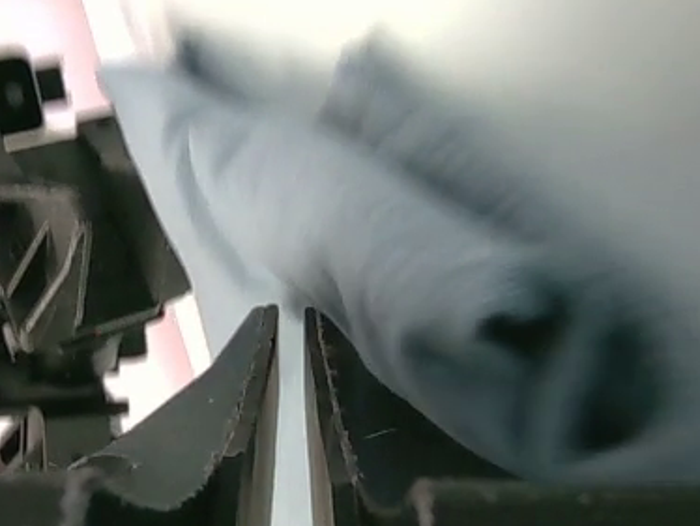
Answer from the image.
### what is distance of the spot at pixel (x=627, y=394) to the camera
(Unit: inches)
4.3 in

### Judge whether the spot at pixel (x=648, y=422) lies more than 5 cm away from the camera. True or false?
True

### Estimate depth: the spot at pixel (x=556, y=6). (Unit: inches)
4.3 in

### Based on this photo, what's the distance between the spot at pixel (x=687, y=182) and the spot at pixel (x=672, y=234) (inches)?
0.3 in

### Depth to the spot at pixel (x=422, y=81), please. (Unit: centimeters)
14.5 cm

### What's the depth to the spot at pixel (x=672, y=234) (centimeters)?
9.8 cm

